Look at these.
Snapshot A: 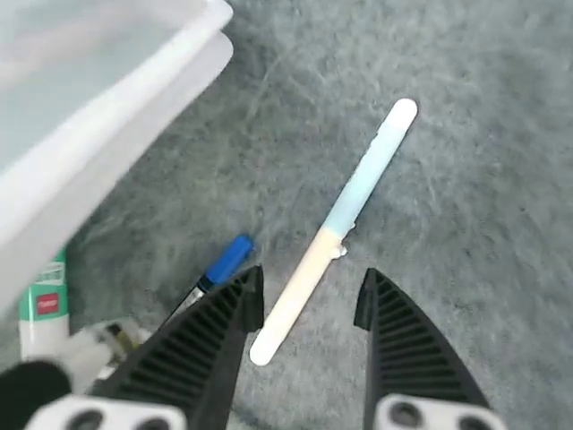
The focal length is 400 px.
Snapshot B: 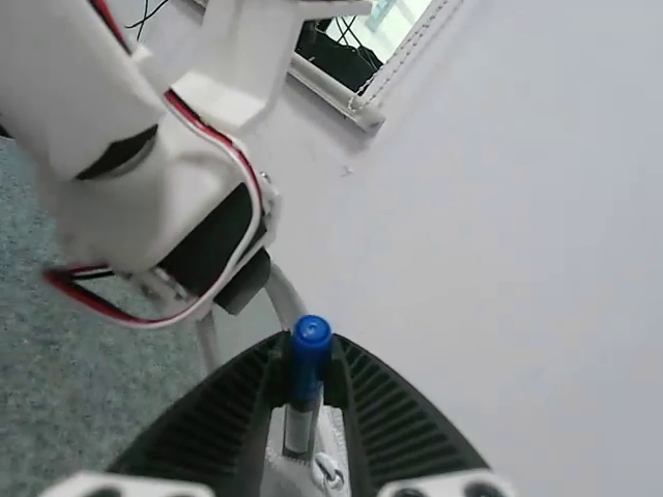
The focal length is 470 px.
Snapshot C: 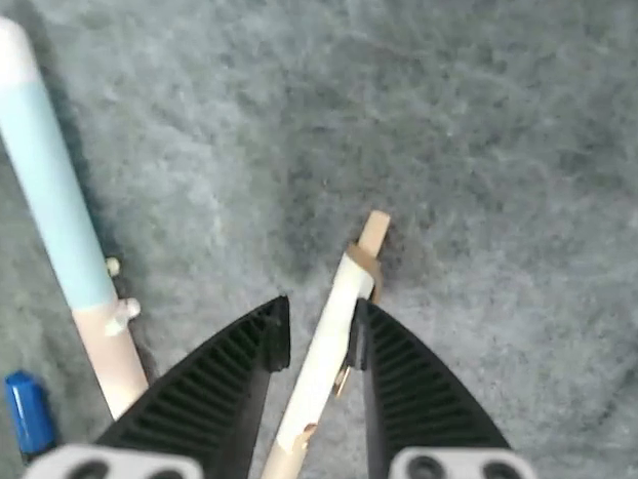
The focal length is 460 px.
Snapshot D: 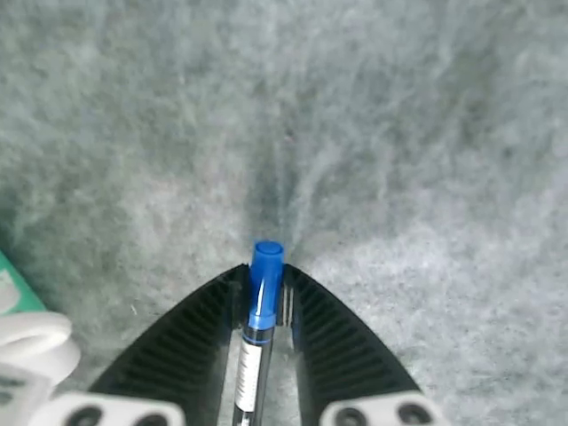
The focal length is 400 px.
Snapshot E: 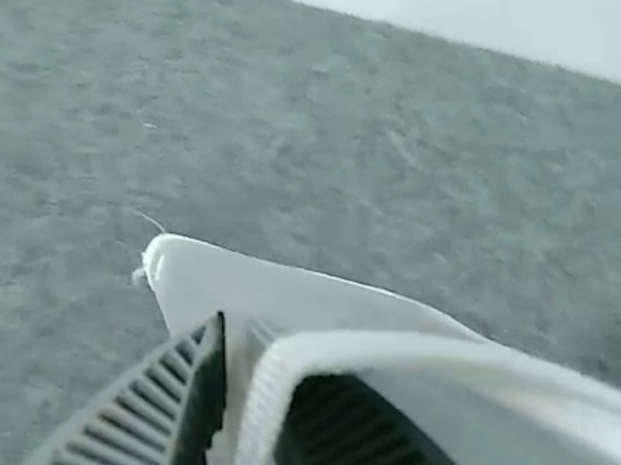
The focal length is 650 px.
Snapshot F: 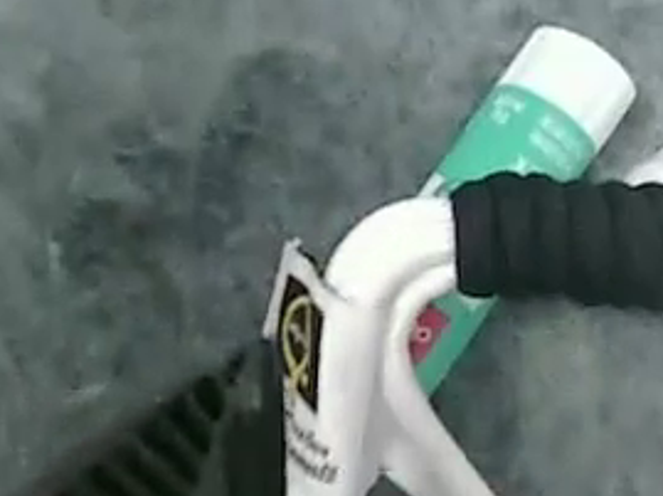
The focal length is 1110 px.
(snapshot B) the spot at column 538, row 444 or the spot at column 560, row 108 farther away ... The spot at column 560, row 108
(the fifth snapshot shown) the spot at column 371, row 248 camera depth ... 12.5 in
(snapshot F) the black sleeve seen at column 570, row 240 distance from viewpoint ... 5.7 in
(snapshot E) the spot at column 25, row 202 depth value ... 12.0 in
